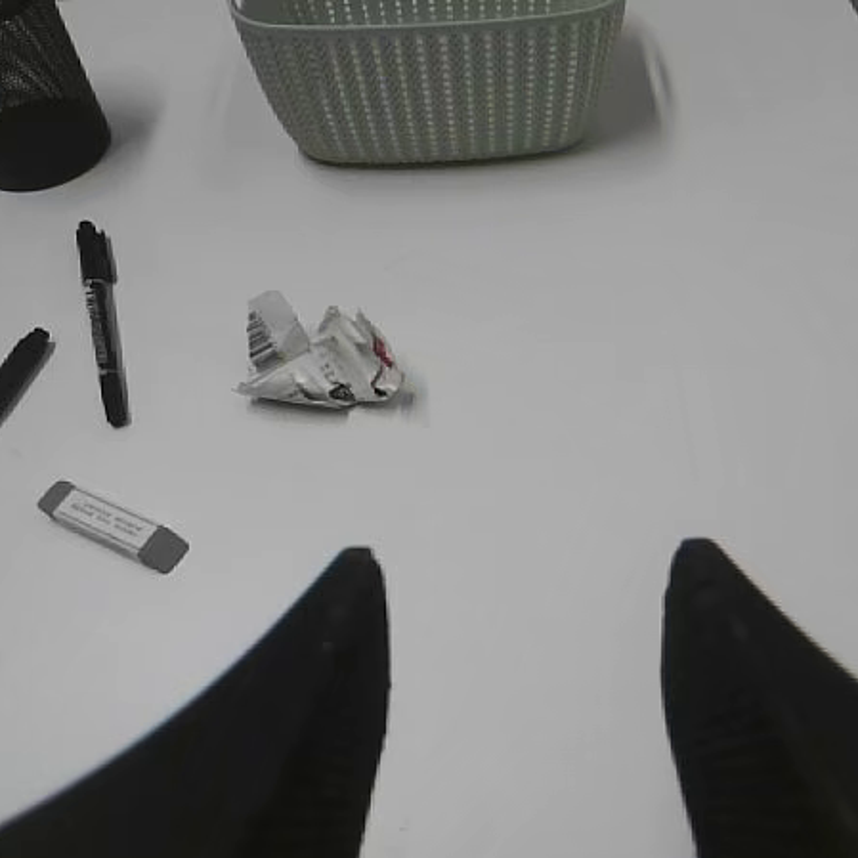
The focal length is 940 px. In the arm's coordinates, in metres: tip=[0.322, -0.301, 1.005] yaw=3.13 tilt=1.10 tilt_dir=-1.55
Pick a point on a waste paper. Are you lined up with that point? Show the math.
Waste paper: at (321, 360)
Spot straight below the gripper: below the picture
Offset right in the picture: about -0.098 m
Offset up in the picture: about 0.222 m
Picture right, in the arm's axes = (cos(yaw), sin(yaw)) = (cos(3.13), sin(3.13)) = (-1.000, 0.012)
Picture up, in the arm's axes = (-sin(yaw), cos(yaw)) = (-0.012, -1.000)
Move = offset right * picture right + offset up * picture up = -0.098 * (-1.000, 0.012) + 0.222 * (-0.012, -1.000) = (0.095, -0.223) m
Target = tip + move = (0.322, -0.301) + (0.095, -0.223) = (0.417, -0.524) m
Length of the move = sqrt(0.095^2 + (-0.223)^2) = 0.242 m
Lined up (within 0.02 m)? 0.242 >= 0.02, so no
